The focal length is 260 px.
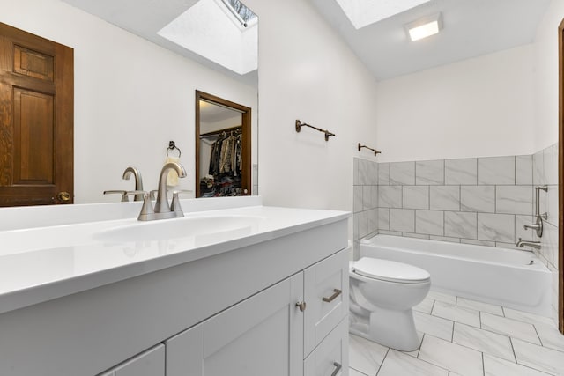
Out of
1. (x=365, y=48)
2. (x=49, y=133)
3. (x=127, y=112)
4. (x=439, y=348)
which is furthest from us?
(x=365, y=48)

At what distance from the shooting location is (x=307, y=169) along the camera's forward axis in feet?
6.20

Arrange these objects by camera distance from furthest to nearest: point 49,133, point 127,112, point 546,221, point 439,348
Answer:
point 546,221 → point 439,348 → point 127,112 → point 49,133

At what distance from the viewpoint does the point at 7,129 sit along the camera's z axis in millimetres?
688

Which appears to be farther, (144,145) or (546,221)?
(546,221)

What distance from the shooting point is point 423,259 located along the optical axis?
7.96 ft

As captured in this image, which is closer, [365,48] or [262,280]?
[262,280]

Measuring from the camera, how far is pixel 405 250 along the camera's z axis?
8.39ft

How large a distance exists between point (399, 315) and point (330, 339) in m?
0.83

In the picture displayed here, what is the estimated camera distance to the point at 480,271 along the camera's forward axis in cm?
218

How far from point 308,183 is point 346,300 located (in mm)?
923

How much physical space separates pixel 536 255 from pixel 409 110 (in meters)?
1.85

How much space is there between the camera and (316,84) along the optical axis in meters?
1.99

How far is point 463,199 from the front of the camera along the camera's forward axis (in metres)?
2.74

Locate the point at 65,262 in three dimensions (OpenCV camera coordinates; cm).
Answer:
(-33, 12, 40)

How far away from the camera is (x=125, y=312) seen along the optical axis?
411mm

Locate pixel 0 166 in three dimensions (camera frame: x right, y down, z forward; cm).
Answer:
(-74, -6, 68)

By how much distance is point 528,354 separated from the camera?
151 cm

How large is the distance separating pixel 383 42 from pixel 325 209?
1.66m

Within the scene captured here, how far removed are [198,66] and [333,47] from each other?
144 cm

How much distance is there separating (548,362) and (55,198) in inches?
96.1

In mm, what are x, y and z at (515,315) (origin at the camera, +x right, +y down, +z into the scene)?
(1766, 964, 1956)

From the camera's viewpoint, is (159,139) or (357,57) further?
(357,57)
